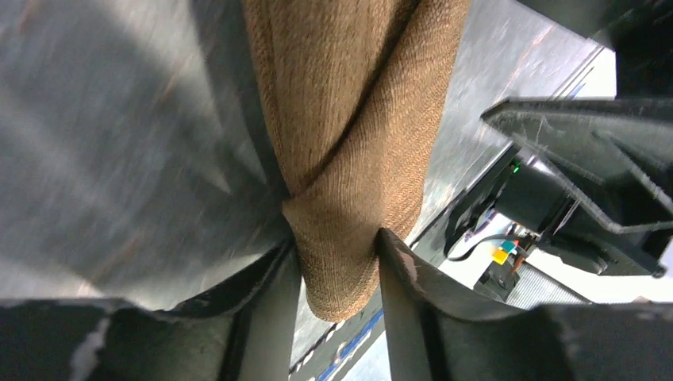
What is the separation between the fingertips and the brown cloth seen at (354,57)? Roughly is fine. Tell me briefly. 3 in, roughly.
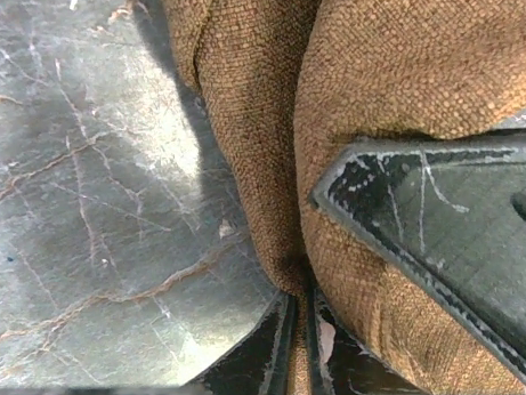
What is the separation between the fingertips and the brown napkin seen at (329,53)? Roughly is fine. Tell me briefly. 3 in, roughly.
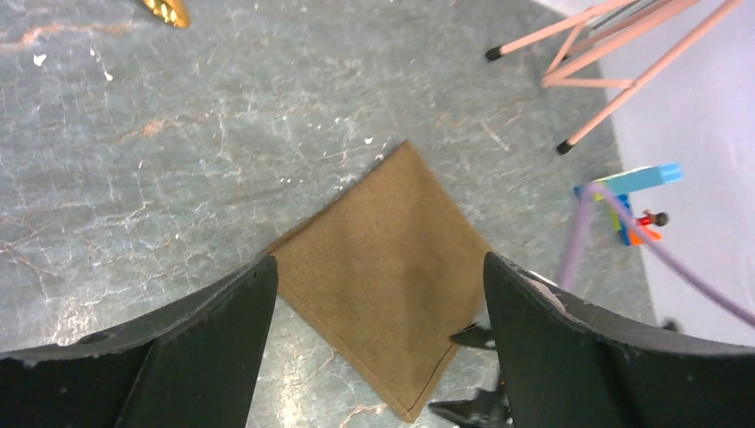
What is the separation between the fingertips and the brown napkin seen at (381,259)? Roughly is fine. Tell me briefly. 12 in, roughly.
